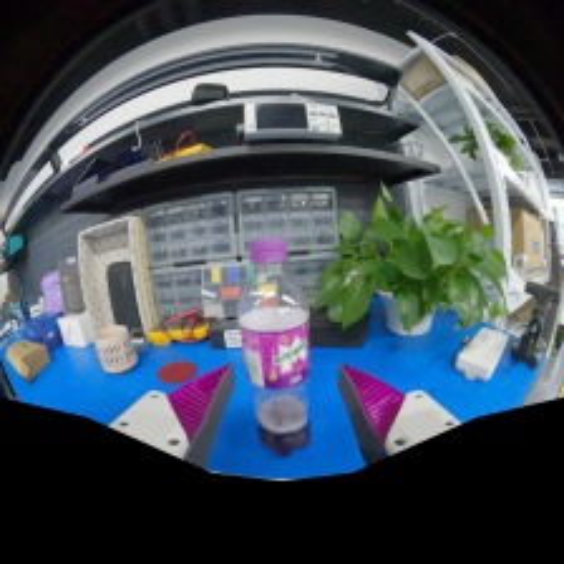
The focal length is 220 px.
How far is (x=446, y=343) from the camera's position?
1.257 feet

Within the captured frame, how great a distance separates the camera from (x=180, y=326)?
52.7 centimetres

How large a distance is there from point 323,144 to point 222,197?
0.294m

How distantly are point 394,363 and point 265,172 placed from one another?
60.7 centimetres

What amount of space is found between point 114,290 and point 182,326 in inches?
9.01

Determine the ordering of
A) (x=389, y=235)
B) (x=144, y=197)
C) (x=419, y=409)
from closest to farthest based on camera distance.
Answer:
1. (x=419, y=409)
2. (x=389, y=235)
3. (x=144, y=197)

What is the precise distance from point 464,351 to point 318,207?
50.8 cm

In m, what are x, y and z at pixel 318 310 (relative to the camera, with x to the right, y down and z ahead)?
(0.080, 0.067, 0.491)

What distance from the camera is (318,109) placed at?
0.367 meters

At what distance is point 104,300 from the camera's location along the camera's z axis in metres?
0.548

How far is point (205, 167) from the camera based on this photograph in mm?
466

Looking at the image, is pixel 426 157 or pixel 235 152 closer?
pixel 235 152

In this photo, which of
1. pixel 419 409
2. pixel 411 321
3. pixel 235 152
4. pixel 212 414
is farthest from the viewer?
pixel 235 152

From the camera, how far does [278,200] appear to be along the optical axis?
1.862 feet

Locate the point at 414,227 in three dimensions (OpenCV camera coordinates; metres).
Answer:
(0.304, -0.124, 0.434)

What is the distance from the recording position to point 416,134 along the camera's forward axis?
2.253 ft

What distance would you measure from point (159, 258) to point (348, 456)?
634 mm

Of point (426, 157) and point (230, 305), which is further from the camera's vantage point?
point (426, 157)

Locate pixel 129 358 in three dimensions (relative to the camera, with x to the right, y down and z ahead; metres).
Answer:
(-0.327, 0.166, 0.362)

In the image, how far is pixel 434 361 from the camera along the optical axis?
335 mm

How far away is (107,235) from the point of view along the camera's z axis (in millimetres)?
510

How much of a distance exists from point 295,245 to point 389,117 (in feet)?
1.807

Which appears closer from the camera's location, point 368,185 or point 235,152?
point 235,152
